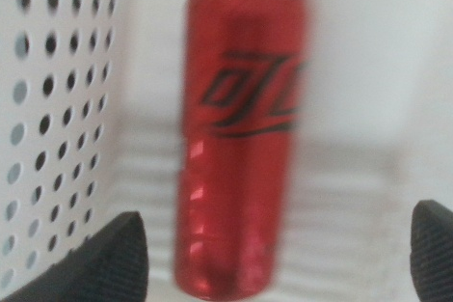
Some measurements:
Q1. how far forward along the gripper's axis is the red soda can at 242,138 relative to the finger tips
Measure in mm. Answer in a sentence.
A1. Along the gripper's pointing direction, the red soda can at 242,138 lies ahead of the fingertips by 80 mm.

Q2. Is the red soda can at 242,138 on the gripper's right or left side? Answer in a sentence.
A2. With respect to the fingers, the red soda can at 242,138 is located on the left.

